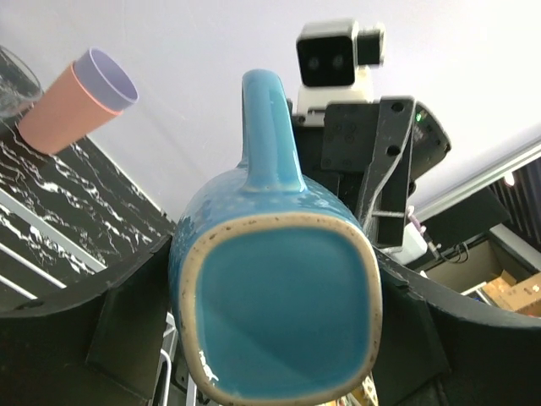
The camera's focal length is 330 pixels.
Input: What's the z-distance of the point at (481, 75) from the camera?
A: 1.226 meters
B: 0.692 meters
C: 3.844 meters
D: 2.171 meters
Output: B
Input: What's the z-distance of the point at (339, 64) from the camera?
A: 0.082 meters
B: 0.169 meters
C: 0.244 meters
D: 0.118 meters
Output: C
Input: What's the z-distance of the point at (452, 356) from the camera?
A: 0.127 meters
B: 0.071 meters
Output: B
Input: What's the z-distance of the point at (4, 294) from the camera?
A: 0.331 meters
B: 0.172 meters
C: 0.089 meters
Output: A
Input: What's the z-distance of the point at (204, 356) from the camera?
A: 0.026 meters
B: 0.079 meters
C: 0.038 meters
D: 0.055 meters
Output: B
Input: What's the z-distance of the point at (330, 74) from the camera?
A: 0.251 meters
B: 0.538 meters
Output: A
